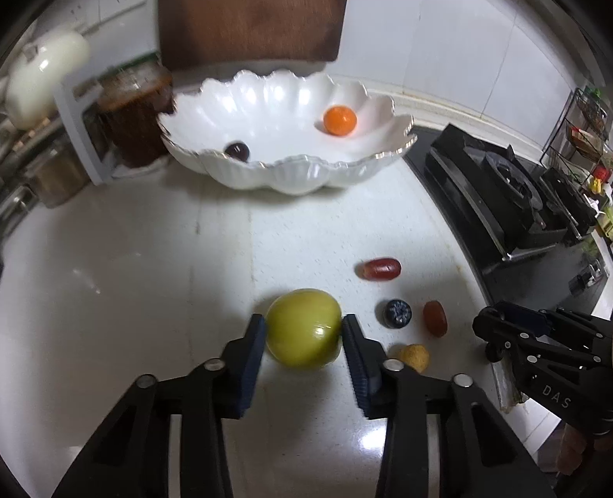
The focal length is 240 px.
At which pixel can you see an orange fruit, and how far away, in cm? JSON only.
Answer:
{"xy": [339, 120], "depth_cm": 27.1}

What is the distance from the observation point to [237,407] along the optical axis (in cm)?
6.1

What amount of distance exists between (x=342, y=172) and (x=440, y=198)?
0.503 ft

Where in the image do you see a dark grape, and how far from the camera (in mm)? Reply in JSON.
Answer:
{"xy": [236, 151], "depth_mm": 223}

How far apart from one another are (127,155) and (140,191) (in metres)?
0.064

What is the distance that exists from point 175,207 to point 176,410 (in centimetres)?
20.0

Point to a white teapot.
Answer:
(41, 80)

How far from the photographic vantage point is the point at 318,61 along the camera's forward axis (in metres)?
0.284

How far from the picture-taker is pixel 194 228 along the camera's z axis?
19.8 cm

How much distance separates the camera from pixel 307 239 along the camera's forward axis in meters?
0.201

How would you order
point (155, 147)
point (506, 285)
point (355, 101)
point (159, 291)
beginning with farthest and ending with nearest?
1. point (355, 101)
2. point (155, 147)
3. point (506, 285)
4. point (159, 291)

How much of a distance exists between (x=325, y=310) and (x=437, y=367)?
0.381 feet

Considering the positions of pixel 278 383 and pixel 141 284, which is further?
pixel 141 284

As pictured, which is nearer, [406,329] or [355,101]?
[406,329]

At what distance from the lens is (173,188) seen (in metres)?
0.227

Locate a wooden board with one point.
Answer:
[251,29]

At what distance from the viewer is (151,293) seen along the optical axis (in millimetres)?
159

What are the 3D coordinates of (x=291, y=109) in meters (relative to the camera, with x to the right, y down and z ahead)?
(-0.022, -0.215, 0.324)

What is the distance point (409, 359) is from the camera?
13.2 cm

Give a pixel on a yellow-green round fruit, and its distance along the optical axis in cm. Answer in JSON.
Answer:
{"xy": [302, 333], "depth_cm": 9.7}

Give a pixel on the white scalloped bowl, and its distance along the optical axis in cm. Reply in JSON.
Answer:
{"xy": [243, 111], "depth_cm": 29.7}

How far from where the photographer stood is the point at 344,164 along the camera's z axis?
164mm

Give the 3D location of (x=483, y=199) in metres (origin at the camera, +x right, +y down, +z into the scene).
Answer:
(0.210, -0.061, 0.223)
